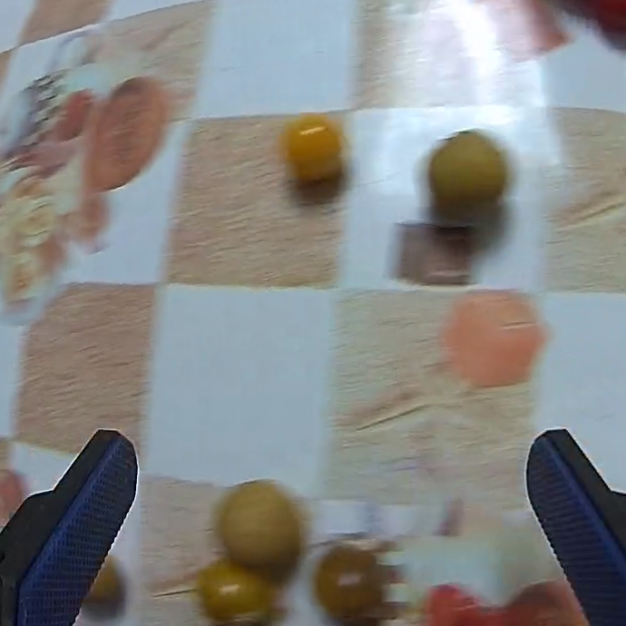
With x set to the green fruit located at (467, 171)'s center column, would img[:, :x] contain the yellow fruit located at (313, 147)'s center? Yes
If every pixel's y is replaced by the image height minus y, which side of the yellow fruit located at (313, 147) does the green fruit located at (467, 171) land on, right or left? Right
